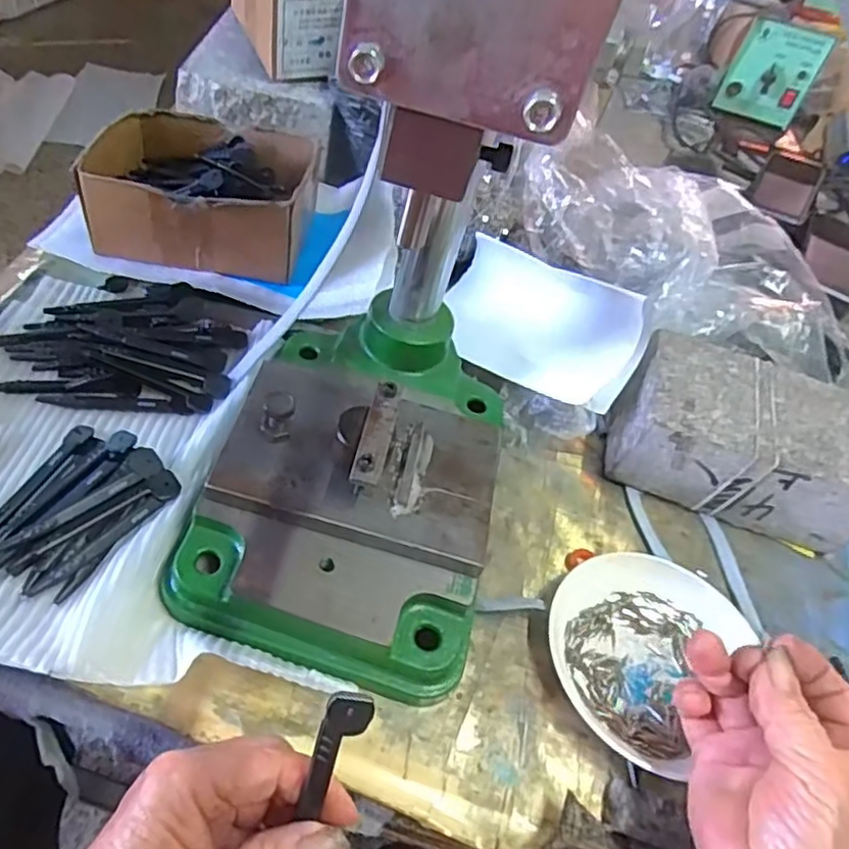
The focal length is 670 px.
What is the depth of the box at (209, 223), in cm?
53.6
